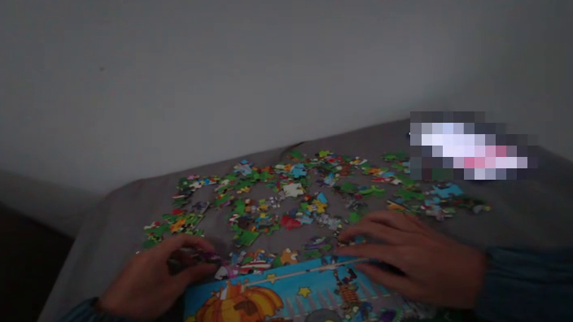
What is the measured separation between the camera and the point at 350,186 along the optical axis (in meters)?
0.385

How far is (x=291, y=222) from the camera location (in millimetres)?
340

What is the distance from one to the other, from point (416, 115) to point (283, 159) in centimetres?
24.0

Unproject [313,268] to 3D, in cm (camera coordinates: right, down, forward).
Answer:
(3.0, 16.0, 27.8)

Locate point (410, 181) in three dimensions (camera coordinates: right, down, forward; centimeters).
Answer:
(17.3, 3.9, 37.5)

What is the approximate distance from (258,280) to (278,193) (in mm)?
162

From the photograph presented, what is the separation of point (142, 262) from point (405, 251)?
0.243m

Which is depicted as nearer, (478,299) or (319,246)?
(478,299)

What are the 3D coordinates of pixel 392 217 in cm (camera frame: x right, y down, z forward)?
(10.6, 7.6, 26.1)

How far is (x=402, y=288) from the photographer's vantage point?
0.224m

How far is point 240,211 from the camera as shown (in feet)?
1.210

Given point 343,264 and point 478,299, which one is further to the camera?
point 343,264

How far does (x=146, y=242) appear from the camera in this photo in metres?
0.345

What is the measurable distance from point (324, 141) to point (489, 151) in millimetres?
241

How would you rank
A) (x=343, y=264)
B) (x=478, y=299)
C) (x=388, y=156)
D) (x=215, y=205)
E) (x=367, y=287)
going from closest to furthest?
(x=478, y=299) < (x=367, y=287) < (x=343, y=264) < (x=215, y=205) < (x=388, y=156)

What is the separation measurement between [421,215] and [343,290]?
0.506 ft

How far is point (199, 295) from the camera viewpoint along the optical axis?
264mm

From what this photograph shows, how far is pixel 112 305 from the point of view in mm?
197

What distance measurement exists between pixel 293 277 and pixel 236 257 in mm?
78

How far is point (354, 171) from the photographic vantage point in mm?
411

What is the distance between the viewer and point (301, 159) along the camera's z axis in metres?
0.454

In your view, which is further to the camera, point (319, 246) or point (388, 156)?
point (388, 156)

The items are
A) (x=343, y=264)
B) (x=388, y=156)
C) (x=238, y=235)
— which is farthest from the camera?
(x=388, y=156)
